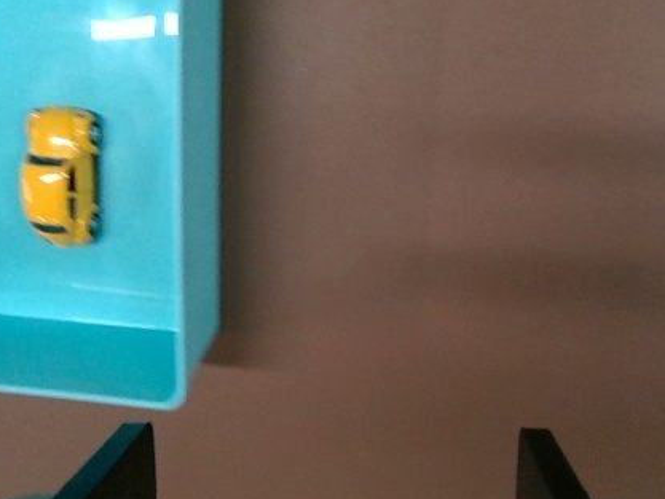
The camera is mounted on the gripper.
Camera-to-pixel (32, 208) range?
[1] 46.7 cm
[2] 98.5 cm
[1] 46.7 cm
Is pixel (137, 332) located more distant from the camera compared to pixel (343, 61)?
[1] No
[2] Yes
[2] Yes
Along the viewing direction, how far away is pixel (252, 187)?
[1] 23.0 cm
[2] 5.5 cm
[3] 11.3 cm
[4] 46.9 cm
[4] 46.9 cm
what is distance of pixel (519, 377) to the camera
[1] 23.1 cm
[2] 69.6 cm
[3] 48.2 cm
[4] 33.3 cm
[3] 48.2 cm
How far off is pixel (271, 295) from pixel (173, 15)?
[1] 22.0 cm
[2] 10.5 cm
[1] 22.0 cm
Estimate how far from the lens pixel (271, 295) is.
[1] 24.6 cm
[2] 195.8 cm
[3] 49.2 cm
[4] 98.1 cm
[3] 49.2 cm
